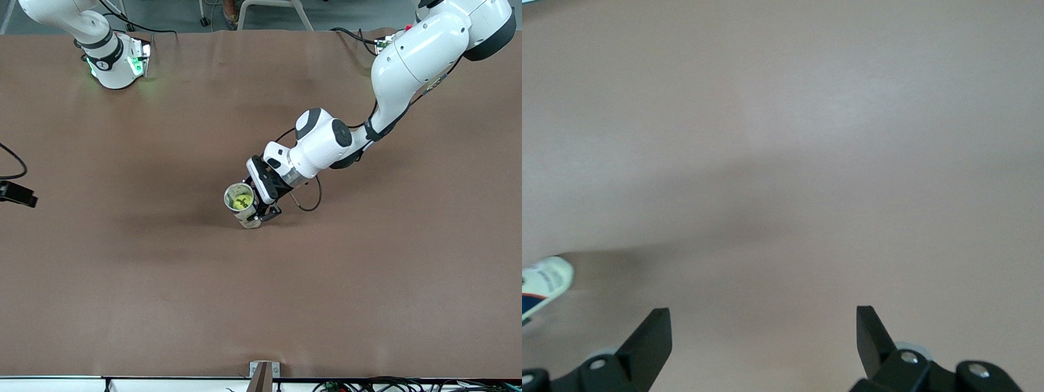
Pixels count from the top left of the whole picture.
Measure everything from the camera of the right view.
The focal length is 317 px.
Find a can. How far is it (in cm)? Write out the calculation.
Position in the image: (542, 286)
Endpoints: (528, 267), (551, 300)
Span in the image = sqrt((551 - 528)^2 + (300 - 267)^2) = 40 px
Physical span: about 6.5 cm
Depth = focal length * physical span / span in the image = 317 * 6.5 / 40 = 51.5 cm
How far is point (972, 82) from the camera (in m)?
0.502
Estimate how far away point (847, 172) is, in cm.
53.6
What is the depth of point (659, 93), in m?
0.521
